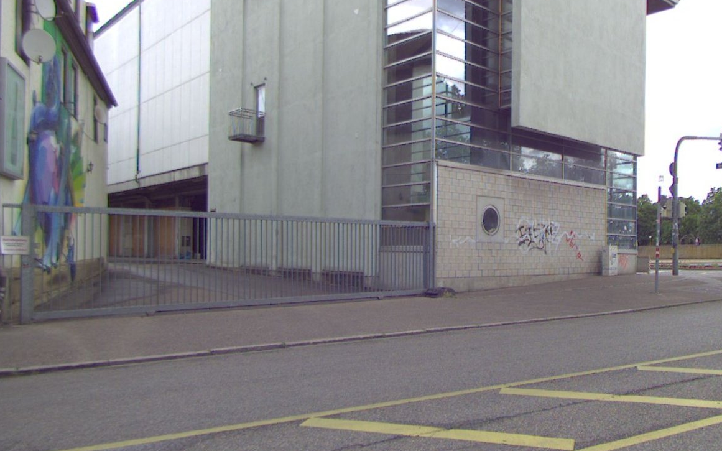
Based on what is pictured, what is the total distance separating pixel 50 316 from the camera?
11.6 meters

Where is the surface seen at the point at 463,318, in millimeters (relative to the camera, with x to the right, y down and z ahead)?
(2002, 1733, 11669)

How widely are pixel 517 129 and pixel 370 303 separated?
30.5 ft

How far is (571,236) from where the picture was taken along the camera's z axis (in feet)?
71.8

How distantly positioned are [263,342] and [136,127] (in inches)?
1344

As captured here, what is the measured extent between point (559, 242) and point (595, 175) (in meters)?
3.71

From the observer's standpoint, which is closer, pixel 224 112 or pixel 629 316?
pixel 629 316

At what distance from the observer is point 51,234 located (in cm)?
1609

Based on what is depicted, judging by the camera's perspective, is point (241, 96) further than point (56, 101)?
Yes

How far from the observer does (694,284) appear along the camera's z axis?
17197 mm

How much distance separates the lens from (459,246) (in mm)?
18159

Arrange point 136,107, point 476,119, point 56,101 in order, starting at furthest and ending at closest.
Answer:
point 136,107 → point 476,119 → point 56,101

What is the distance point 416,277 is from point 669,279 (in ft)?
27.1

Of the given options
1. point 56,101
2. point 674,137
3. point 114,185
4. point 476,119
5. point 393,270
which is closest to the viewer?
point 56,101

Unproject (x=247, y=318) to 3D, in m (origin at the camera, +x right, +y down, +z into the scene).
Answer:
(-2.01, 1.62, 11.31)

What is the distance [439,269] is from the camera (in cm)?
1767

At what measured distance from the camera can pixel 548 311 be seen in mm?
12514

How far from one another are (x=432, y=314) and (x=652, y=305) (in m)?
5.22

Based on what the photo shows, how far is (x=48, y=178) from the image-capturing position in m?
15.6

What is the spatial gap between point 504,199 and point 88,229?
14.0m

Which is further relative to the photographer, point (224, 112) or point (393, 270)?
point (224, 112)

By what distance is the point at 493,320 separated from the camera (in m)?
11.6

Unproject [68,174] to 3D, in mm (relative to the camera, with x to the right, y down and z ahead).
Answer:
(-7985, -1340, 18064)
